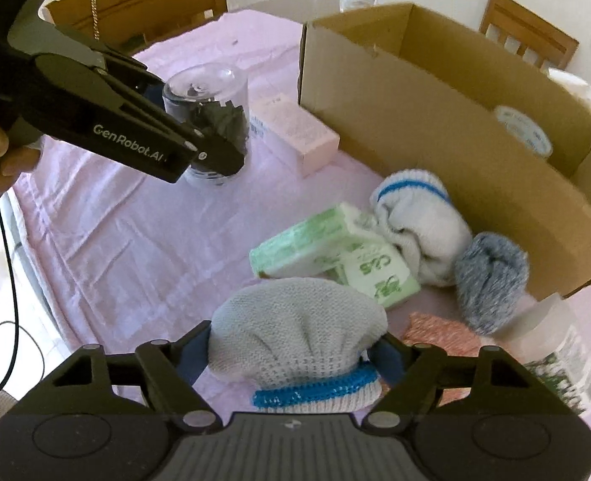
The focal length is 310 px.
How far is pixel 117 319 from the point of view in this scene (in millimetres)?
176

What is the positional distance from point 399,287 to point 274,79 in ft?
0.88

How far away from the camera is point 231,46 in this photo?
0.37m

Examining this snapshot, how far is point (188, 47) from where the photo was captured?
1.203 ft

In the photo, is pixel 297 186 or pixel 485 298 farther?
pixel 297 186

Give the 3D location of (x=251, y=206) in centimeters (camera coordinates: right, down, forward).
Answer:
(-3.3, -2.5, 22.9)

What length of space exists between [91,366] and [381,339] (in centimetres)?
9.7

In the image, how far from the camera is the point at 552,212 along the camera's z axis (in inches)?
5.85

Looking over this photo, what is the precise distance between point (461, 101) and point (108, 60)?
213 millimetres

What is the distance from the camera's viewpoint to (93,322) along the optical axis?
17.2 centimetres

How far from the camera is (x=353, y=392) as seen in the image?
4.06 inches

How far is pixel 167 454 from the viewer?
0.137ft

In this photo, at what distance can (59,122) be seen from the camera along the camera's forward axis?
0.08 metres

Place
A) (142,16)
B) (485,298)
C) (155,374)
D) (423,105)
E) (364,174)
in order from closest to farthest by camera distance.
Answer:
1. (155,374)
2. (485,298)
3. (423,105)
4. (364,174)
5. (142,16)

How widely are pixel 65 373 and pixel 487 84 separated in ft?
1.42

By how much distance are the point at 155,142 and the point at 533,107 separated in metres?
0.39

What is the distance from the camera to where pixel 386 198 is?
0.20 m

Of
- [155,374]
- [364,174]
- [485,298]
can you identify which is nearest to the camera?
[155,374]

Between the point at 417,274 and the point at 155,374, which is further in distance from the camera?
the point at 417,274

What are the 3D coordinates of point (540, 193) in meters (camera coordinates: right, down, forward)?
(0.152, -0.031, 0.149)

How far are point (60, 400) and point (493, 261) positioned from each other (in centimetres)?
19.9

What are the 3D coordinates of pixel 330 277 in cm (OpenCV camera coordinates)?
(2.2, 2.4, 19.7)

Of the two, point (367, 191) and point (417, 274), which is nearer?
point (417, 274)
